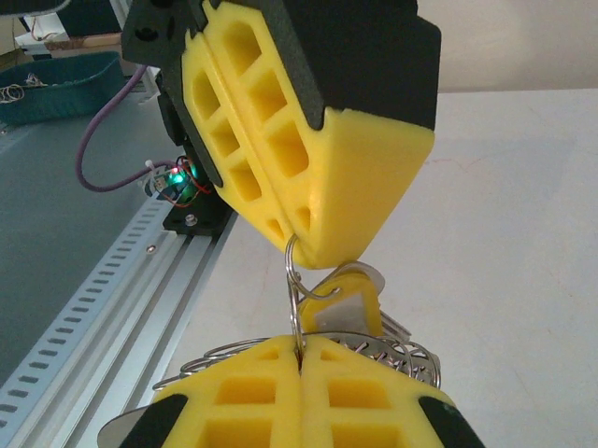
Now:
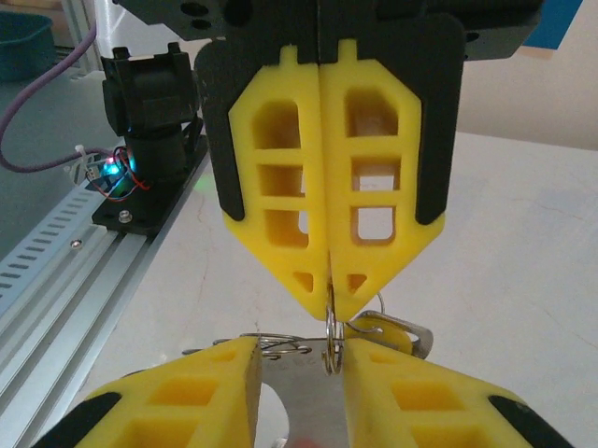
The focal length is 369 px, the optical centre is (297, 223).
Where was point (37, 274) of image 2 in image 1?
[122, 279]
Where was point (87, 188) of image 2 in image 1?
[158, 198]
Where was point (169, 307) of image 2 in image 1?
[236, 300]
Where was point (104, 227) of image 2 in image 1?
[174, 231]
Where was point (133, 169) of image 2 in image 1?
[195, 176]
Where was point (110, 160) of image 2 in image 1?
[174, 170]
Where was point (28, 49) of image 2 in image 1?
[101, 82]
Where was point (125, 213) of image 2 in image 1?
[191, 217]
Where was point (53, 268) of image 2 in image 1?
[134, 272]
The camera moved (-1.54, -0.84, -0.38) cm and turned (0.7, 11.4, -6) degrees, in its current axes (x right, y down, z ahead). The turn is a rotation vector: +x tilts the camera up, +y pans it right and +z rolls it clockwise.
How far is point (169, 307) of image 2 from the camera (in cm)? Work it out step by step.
Same point in image 1: (236, 300)
Lens distortion: small
Corrected for the turn = (236, 300) rotated by (-0.7, -11.4, 6) degrees = (148, 298)
Disparity in x = 148 − 169 = -21 px
Pixels from centre = 148 − 297 = -149 px
Depth = (focal length × move right − pixels from centre × move ahead) / disparity = (369 × (-1.54) − (-149) × (-0.38)) / (-21) = (-568.26 − 56.62) / (-21) = -624.88 / (-21) = 29.8 cm
